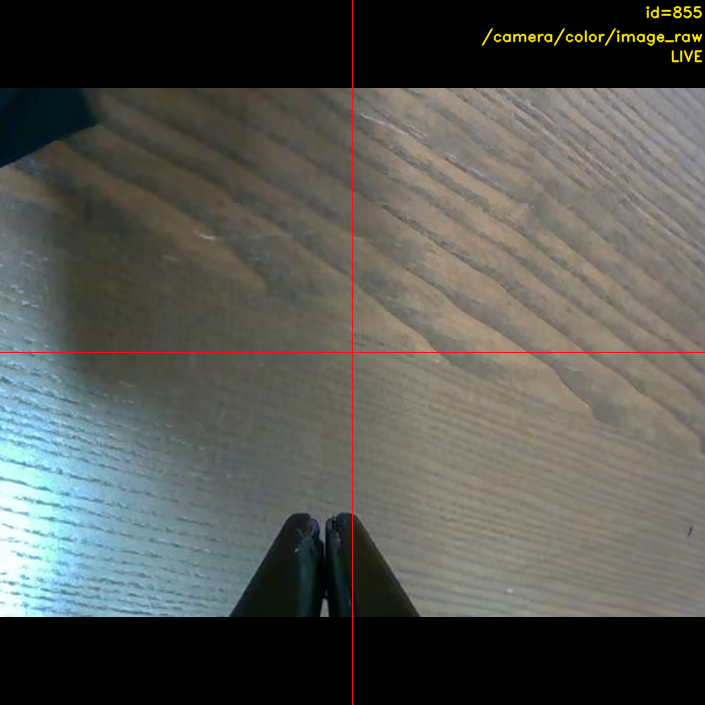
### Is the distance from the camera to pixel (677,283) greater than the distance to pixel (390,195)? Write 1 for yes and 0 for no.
1

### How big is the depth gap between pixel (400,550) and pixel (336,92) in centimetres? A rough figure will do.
3 centimeters

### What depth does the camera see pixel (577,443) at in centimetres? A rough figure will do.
25 centimeters

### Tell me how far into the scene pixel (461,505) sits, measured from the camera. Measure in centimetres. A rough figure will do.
23 centimeters

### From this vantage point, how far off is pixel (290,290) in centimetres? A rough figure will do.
18 centimeters

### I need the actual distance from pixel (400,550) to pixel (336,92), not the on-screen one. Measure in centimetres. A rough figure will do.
17 centimeters

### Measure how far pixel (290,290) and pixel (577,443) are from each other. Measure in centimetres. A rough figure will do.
15 centimeters

